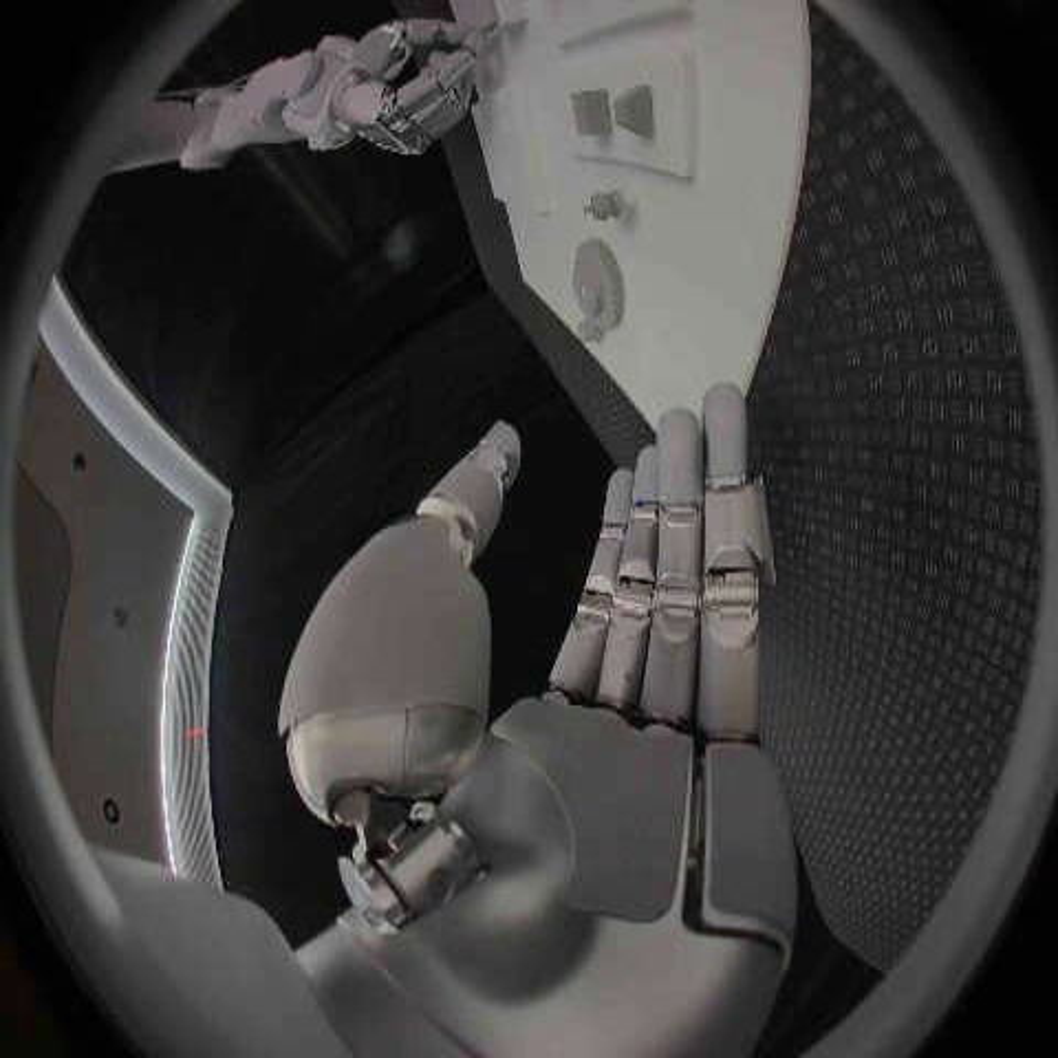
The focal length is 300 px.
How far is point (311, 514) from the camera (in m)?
0.927
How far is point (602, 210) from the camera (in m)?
0.124
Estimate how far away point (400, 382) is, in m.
1.018
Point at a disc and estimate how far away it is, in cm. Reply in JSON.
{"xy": [596, 285], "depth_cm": 19.0}
